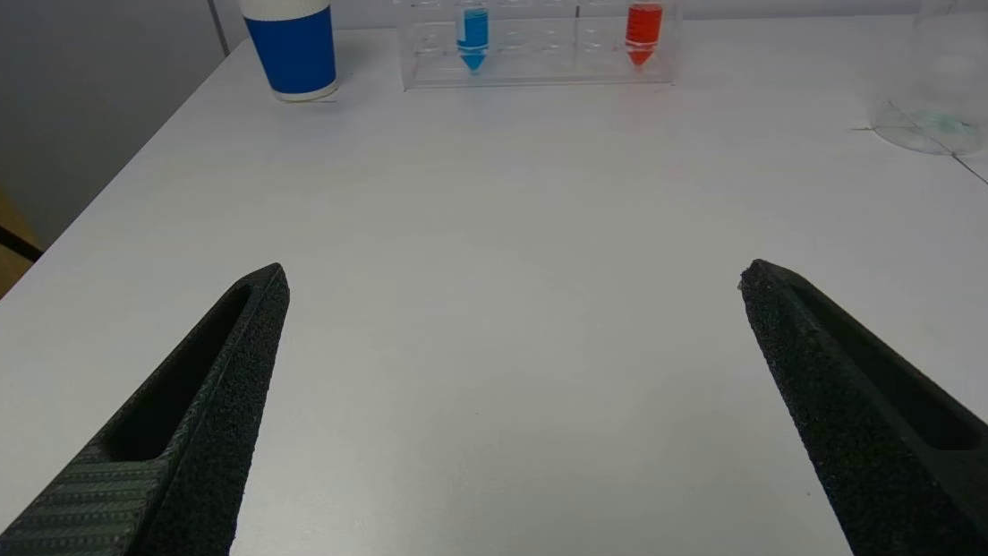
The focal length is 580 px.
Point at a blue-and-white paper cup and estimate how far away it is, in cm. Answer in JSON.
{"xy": [305, 73], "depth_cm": 48.6}
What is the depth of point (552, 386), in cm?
26.3
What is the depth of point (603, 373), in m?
0.267
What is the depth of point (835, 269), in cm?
31.5
